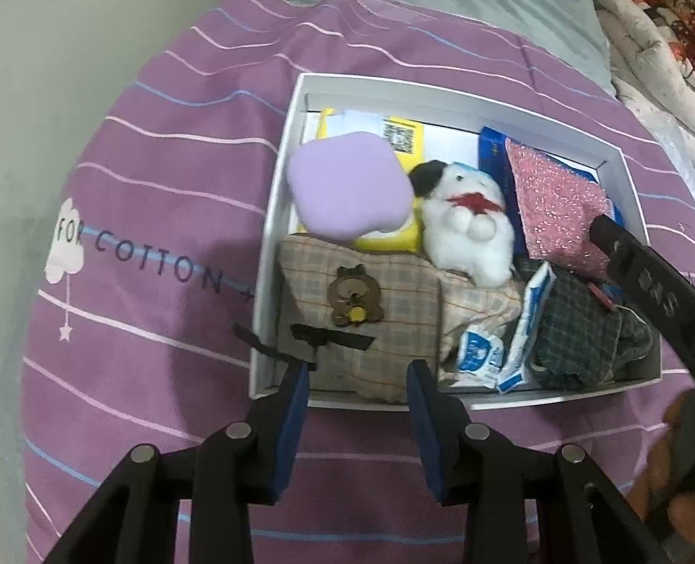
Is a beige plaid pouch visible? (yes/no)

Yes

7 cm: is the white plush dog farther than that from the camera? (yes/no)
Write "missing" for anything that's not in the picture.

Yes

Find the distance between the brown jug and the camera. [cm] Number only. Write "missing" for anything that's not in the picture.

missing

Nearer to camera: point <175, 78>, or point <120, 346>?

point <120, 346>

